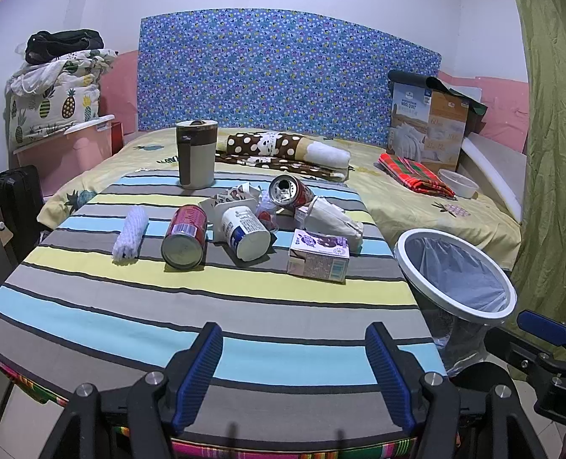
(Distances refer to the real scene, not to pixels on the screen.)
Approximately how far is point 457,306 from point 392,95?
155.0cm

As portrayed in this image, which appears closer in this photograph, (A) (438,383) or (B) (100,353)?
(A) (438,383)

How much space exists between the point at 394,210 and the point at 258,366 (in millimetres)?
666

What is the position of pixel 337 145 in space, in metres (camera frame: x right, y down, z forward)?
(0.304, -0.488, 1.425)

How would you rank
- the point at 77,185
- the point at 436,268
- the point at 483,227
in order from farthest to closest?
the point at 483,227, the point at 77,185, the point at 436,268

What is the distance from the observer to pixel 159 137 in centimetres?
125.6

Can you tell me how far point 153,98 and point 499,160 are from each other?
197.0cm

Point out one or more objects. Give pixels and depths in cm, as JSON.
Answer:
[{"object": "white cup", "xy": [245, 236], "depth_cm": 29.2}, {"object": "purple carton", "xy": [318, 255], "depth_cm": 28.9}, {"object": "paper bag", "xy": [335, 221], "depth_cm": 34.5}, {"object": "striped desk", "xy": [212, 306], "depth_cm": 24.6}]

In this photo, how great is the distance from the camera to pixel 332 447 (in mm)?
133

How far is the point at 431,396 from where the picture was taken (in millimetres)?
58

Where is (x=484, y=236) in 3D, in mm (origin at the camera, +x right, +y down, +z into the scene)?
(728, 1, 738)

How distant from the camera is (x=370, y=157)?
1311mm

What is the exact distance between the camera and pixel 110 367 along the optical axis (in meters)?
0.162

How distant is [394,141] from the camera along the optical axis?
1.448 m

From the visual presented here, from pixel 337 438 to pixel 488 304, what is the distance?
389mm

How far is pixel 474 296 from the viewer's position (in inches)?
15.01

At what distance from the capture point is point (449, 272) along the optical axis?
0.455 metres

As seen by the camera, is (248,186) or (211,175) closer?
(248,186)
